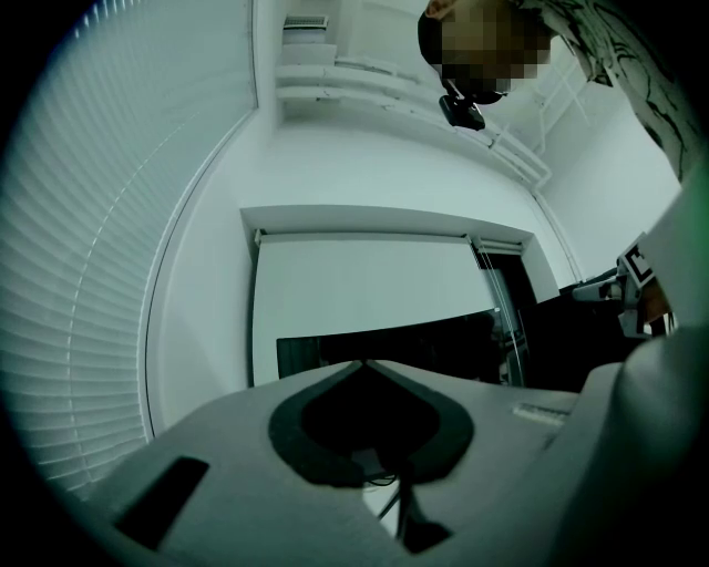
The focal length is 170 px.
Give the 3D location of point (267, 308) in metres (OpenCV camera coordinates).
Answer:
(-0.367, 0.113, 0.634)

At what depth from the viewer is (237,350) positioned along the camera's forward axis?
570 millimetres

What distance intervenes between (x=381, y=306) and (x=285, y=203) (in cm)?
62.4

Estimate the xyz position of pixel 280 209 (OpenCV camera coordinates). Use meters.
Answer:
(-0.340, -0.318, 0.677)

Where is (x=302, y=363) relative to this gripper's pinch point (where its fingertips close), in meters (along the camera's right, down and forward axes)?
(-0.116, 0.112, 0.195)

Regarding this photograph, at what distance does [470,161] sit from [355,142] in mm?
1282

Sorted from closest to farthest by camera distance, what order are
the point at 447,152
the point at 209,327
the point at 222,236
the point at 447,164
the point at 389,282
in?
1. the point at 209,327
2. the point at 222,236
3. the point at 389,282
4. the point at 447,164
5. the point at 447,152

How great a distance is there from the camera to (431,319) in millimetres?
741

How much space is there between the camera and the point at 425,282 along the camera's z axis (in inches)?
31.95

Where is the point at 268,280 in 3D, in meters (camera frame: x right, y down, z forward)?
(-0.383, -0.001, 0.677)

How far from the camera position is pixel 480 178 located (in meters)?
1.195

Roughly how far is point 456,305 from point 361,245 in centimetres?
58.6

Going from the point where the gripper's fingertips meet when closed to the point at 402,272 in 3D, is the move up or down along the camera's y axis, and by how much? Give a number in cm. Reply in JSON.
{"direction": "up", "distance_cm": 9.3}

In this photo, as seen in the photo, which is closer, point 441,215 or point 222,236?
point 222,236

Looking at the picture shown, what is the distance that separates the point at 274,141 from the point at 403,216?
103.5cm

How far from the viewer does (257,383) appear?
52.1 centimetres

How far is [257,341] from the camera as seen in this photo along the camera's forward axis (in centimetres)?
57.9

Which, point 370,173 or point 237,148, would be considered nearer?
point 237,148

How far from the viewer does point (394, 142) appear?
112.3 centimetres

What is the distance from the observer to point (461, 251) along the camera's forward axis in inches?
37.39

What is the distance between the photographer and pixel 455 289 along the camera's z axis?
83.2cm

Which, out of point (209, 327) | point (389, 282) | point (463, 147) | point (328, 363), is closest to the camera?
point (328, 363)

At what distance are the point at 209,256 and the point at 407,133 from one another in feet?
6.150

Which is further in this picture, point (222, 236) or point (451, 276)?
point (451, 276)

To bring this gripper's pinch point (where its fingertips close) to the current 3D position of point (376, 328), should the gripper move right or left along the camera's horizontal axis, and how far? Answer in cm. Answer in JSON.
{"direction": "right", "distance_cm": 7.1}

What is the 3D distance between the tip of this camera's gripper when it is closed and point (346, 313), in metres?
0.582

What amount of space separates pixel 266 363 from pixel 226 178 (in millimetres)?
726
